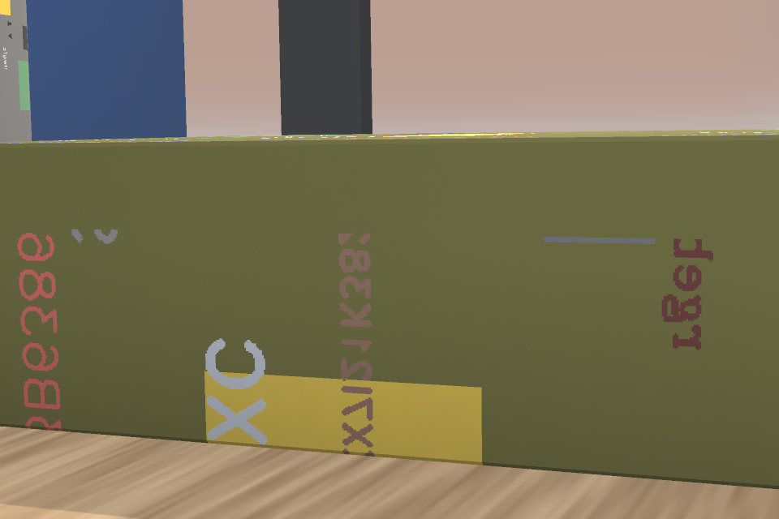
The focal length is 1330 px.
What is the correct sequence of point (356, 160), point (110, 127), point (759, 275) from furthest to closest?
point (110, 127)
point (356, 160)
point (759, 275)

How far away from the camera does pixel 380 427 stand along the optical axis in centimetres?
24.5

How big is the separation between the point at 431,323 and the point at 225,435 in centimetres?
4.9

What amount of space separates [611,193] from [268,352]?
0.072 metres

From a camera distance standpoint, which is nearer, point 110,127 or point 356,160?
point 356,160

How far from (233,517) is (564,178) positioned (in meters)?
0.079

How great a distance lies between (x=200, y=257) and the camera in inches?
10.05

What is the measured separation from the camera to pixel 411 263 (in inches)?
9.44

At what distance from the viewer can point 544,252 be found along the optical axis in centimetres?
23.1

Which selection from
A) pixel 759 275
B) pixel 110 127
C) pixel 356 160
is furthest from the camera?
pixel 110 127

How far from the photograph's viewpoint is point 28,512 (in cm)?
21.4

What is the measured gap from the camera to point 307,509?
8.41 inches

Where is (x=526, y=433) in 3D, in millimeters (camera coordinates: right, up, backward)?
(24, -31, -235)

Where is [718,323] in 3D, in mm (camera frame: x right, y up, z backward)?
(55, -11, -221)

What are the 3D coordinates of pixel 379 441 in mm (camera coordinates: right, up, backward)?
(-2, -34, -245)

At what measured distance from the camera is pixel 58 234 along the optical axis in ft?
0.874

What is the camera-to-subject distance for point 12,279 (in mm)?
271

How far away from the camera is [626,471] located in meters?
0.229

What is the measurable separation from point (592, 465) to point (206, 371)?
3.02 inches

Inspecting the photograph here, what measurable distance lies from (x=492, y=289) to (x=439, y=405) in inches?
0.94

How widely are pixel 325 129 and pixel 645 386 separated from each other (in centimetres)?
284.9

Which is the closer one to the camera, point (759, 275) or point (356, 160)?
point (759, 275)

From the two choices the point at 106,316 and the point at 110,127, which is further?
the point at 110,127
